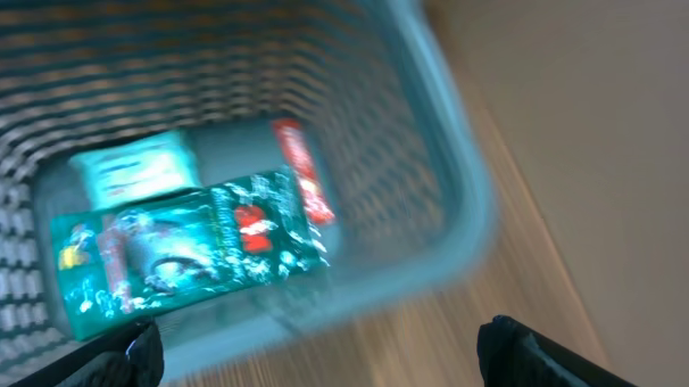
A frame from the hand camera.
<question>gripper to the grey basket located at (91,73): go left or go right?</question>
<answer>Left</answer>
<question>In the image, to point at the grey basket located at (91,73), up or down for the end effector?</question>
<answer>Up</answer>
<question>The pale teal packet located at (141,170), relative to the gripper: left side or right side?</question>
<answer>Left</answer>
<question>Figure out whether the green packet located at (159,255) lies left or right of the hand.</question>
<answer>Left</answer>
<question>Say the depth of the grey basket located at (91,73). I need it in centimetres.</question>
<answer>34.5 centimetres</answer>
<question>Work out how far the green packet located at (159,255) is from the camera's viewpoint. I need it in centimetres.</question>
<answer>43.3 centimetres</answer>
